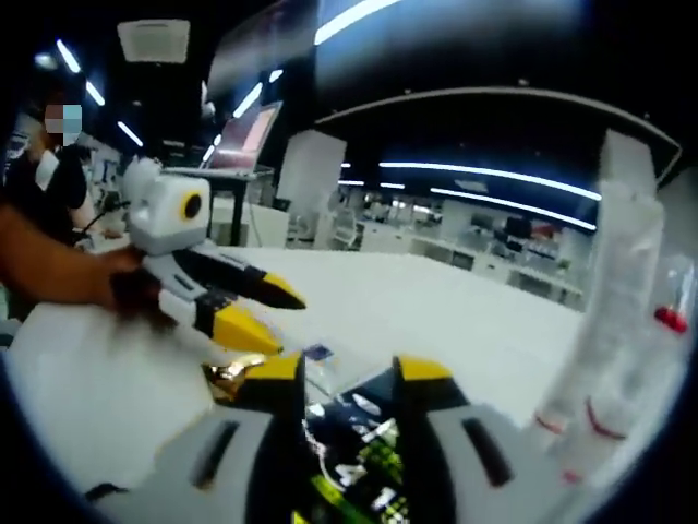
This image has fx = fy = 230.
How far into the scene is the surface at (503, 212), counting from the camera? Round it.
4.0 metres
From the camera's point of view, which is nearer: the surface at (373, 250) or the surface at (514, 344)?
The surface at (514, 344)
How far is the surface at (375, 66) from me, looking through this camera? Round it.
2.1 metres
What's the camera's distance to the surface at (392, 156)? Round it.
4.8 metres
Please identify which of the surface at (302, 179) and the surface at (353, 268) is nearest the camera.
The surface at (353, 268)
